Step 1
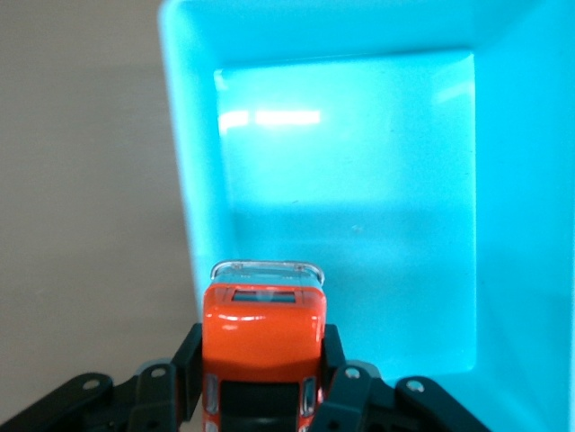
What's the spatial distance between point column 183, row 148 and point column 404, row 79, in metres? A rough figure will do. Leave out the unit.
0.20
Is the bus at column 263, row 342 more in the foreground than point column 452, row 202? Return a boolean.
true
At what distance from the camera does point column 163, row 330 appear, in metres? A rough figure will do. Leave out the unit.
0.32
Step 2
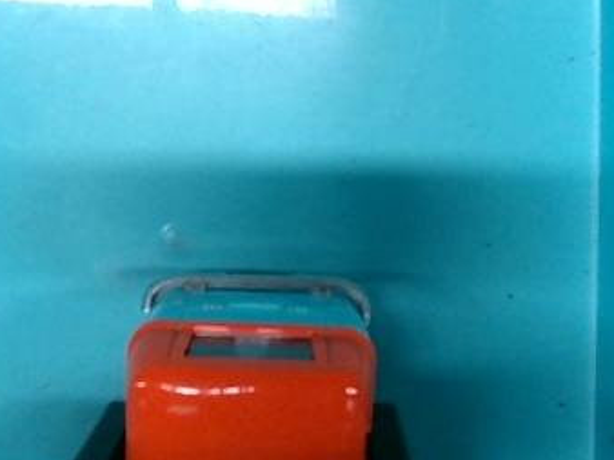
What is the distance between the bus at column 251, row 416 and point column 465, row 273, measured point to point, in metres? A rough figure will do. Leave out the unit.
0.08
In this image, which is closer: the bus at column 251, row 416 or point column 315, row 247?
bus at column 251, row 416
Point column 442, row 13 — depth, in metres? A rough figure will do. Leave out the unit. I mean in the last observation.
0.18
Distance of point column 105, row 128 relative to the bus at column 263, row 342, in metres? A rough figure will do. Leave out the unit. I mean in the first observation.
0.25
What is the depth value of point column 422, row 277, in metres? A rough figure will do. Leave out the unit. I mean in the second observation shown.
0.19
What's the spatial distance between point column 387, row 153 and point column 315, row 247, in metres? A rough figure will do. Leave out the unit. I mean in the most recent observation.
0.03
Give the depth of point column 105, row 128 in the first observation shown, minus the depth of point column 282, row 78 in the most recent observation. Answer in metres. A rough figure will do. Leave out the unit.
0.12
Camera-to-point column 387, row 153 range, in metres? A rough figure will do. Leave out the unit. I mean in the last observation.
0.18
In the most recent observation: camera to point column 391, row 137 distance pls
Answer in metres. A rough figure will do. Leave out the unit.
0.18
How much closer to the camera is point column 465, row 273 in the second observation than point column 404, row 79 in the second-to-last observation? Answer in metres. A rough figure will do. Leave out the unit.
0.11
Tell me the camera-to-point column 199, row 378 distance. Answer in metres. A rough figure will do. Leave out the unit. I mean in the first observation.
0.14
